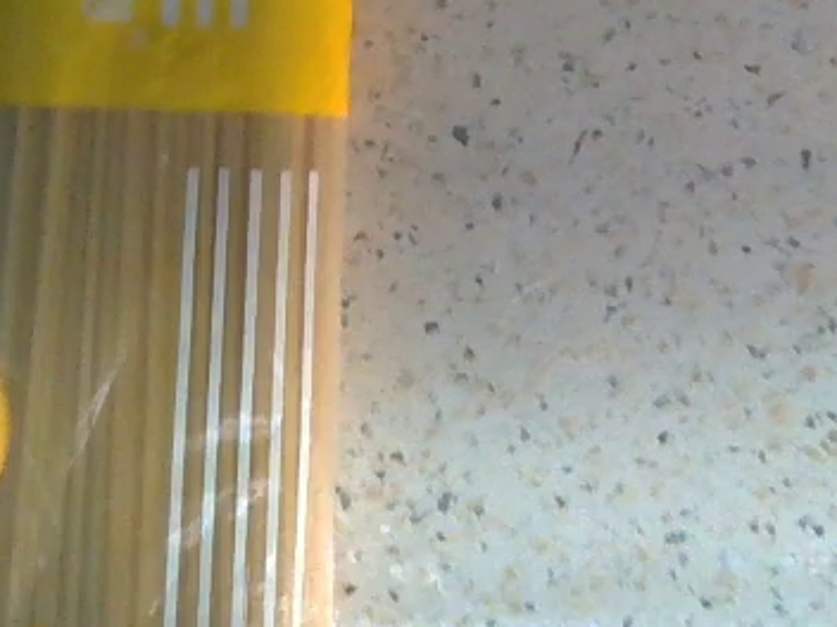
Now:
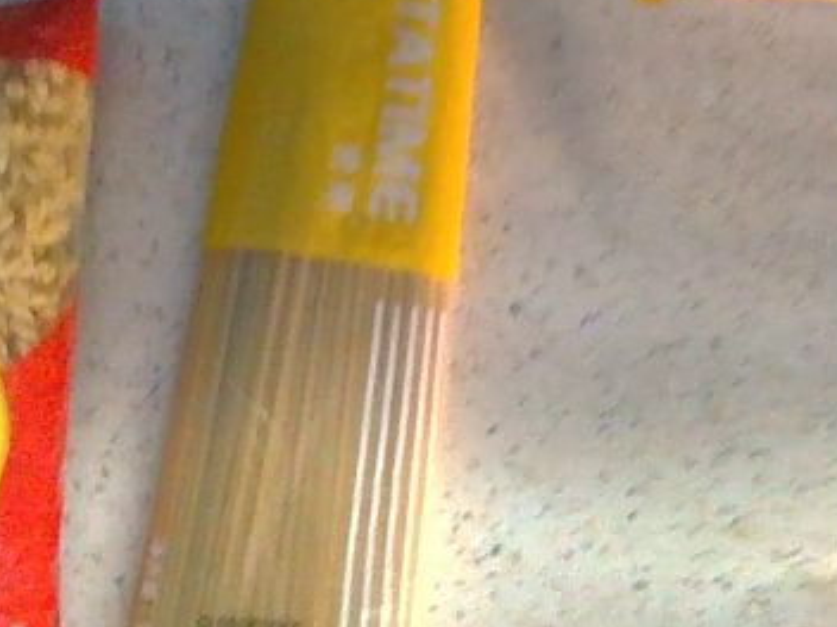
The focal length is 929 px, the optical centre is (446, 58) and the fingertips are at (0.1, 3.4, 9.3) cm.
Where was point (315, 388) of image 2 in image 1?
[96, 322]
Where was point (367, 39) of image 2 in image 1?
out of view
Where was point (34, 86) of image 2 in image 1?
out of view
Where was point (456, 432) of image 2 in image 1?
[373, 334]
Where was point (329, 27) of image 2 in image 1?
out of view
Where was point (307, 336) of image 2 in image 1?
[77, 239]
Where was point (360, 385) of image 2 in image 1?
[170, 314]
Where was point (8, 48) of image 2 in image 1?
out of view
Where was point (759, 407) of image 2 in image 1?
out of view
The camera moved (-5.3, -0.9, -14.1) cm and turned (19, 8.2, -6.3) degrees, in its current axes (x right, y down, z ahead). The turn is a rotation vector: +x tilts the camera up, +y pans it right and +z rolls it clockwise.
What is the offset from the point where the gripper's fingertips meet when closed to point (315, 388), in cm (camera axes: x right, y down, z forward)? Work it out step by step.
In image 1: (96, 322)
Lens distortion: small
Without the rotation = (96, 322) rotated by (-19, -8.2, 6.3) degrees = (-199, 681)
Parallax in x = -199 - 315 = -514 px
Pixels from centre = -199 - 446 = -645 px
Depth = (focal length * move right - pixels from centre * move ahead) / parallax = (929 * (-5.3) - (-645) * (-14.1)) / (-514) = (-4923.7 - 9094.5) / (-514) = -14018.2 / (-514) = 27.3 cm
Right of the camera = (x - centre x) * depth / focal length = (315 - 446) * 27.3 / 929 = -3.8 cm
Down from the camera = (y - centre y) * depth / focal length = (388 - 58) * 27.3 / 929 = 9.7 cm
From the fingertips = (right, down, depth) - fingertips = (-3.8, 9.7, 27.3) - (0.1, 3.4, 9.3) = (-3.9, 6.3, 18.0) cm
Is that point where the fingertips would close? no
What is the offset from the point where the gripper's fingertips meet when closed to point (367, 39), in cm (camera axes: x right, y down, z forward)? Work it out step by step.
In image 1: out of view, so can't triangulate
Depth by eye: about 32.0 cm
Right of the camera = (x - centre x) * depth / focal length = (367 - 446) * 32.0 / 929 = -2.7 cm
Down from the camera = (y - centre y) * depth / focal length = (39 - 58) * 32.0 / 929 = -0.7 cm
From the fingertips = (right, down, depth) - fingertips = (-2.7, -0.7, 32.0) - (0.1, 3.4, 9.3) = (-2.8, -4.1, 22.7) cm
Is that point where the fingertips would close? no
